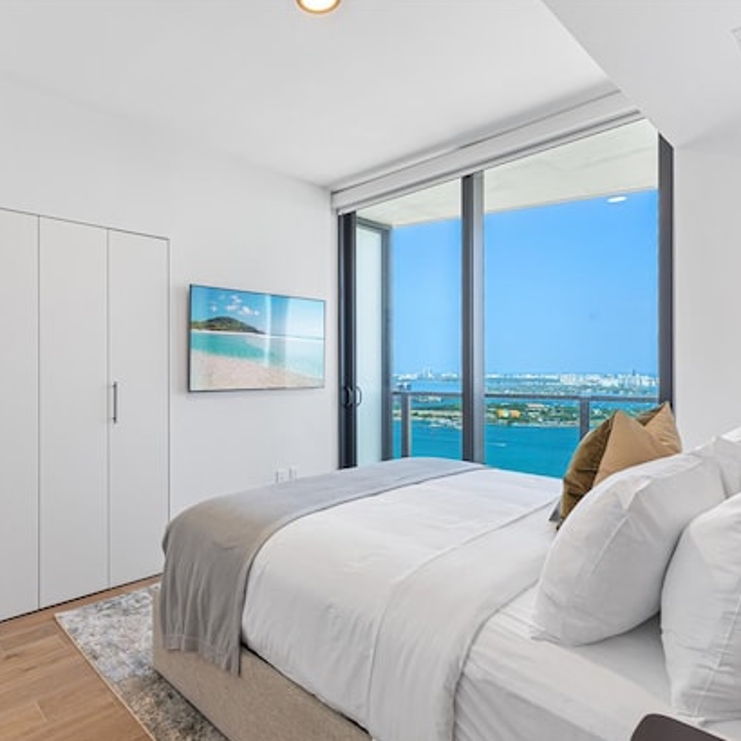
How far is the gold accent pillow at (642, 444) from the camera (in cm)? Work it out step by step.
Edge pixels: (593, 481), (680, 446)
True size ~ 28.5 cm
Apparent size = sqrt((680 - 593)**2 + (481 - 446)**2) = 94 px
Focal length ~ 540 px
Distance = focal length * true size / apparent size = 540 * 28.5 / 94 = 163.7 cm
